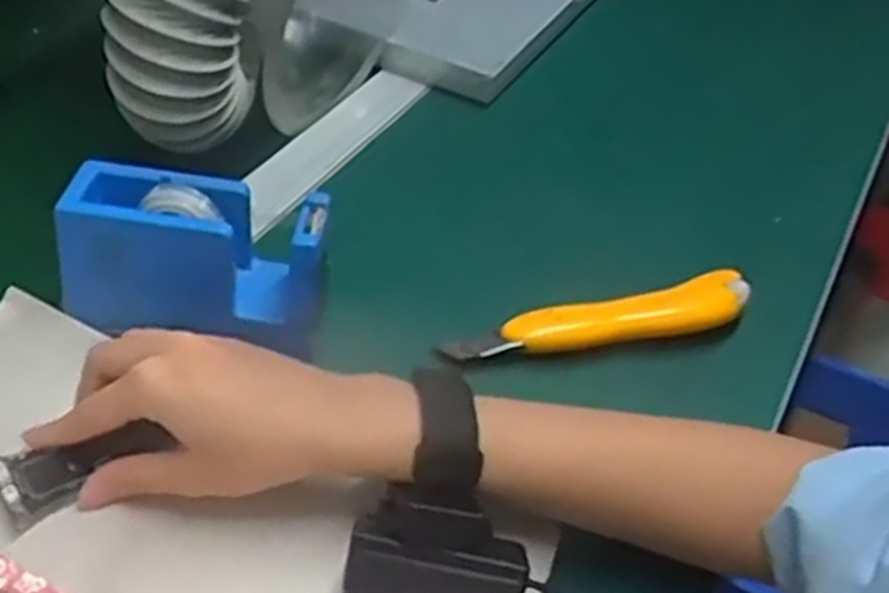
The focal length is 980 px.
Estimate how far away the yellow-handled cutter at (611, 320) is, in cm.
52.8
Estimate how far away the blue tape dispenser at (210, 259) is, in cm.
50.1
